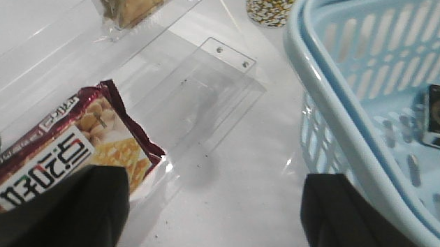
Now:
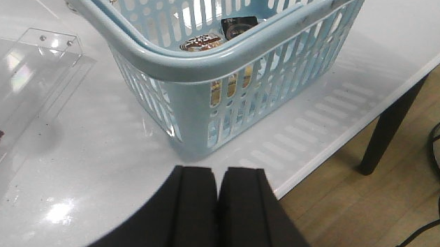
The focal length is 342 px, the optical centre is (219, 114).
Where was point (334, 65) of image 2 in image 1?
out of view
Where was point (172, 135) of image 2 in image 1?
hidden
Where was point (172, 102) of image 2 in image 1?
hidden
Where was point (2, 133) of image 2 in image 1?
[162, 152]
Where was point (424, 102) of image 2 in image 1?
out of view
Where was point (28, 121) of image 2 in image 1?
[188, 145]
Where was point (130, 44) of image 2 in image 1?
[395, 198]
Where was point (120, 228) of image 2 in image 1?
on the gripper
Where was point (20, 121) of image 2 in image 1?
[181, 142]
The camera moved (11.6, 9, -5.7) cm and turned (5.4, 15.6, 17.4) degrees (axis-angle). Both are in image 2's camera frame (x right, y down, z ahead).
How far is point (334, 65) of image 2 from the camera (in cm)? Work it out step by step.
Same point in image 1: out of view, so can't triangulate
Estimated depth ≈ 49.1 cm
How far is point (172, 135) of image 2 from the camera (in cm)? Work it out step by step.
Same point in image 1: hidden, so can't triangulate
Estimated depth ≈ 39.5 cm
